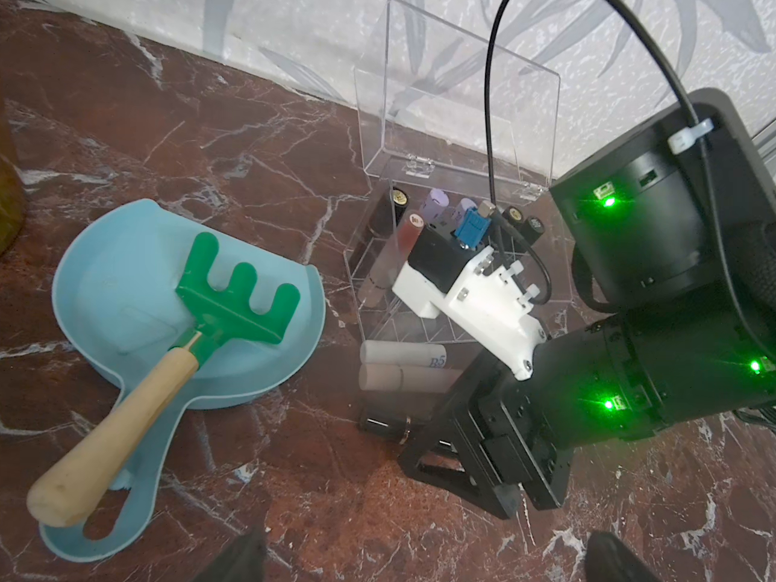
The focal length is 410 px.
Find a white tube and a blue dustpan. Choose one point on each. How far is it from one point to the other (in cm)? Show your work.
White tube: at (378, 352), depth ≈ 30.1 cm
Blue dustpan: at (121, 315), depth ≈ 24.3 cm
Gap in the image plane ≈ 15.0 cm
Depth gap = 30.1 − 24.3 = 5.8 cm
Distance = √(gap in the image plane² + depth gap²) = √(15.0² + 5.8²) = 16.1 cm
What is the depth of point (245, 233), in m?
0.314
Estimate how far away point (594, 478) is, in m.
0.370
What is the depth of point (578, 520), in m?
0.338
